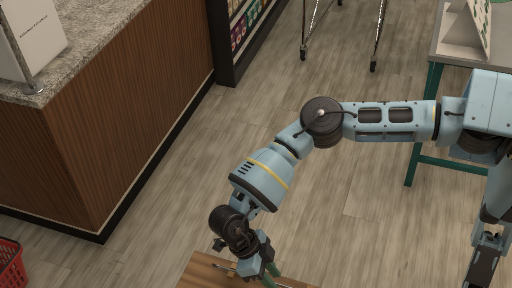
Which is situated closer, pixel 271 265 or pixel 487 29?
pixel 271 265

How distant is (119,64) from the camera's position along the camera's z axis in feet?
6.798

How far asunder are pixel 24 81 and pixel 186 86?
110.7 cm

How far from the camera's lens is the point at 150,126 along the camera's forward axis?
244.3 centimetres

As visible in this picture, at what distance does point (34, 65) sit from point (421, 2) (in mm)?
2994

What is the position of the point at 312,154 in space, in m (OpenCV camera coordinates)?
(0.306, 0.057, 2.646)

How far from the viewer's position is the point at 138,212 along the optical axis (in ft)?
7.918

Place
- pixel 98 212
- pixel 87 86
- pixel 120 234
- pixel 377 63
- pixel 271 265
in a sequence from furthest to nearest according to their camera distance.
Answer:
pixel 377 63, pixel 120 234, pixel 98 212, pixel 87 86, pixel 271 265

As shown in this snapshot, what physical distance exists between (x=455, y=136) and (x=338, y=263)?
1.261 m

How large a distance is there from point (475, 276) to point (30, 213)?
75.13 inches

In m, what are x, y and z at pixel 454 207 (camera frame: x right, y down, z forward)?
(0.956, 0.306, 2.352)

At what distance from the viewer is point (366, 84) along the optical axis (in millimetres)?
3062

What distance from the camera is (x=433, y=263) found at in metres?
2.140

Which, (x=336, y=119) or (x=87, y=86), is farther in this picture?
(x=87, y=86)

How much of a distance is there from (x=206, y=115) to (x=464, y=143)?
6.648 ft

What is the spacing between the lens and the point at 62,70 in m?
1.783

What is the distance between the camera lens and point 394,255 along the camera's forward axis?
2.178 m

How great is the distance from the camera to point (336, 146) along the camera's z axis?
2.682 metres

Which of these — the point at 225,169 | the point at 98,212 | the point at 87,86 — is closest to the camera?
the point at 87,86

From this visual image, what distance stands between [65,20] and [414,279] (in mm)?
1838

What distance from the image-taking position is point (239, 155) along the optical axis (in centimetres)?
266.5

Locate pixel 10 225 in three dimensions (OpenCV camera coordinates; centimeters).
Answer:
(-120.2, 39.9, 239.0)

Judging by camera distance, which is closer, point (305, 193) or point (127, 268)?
point (127, 268)
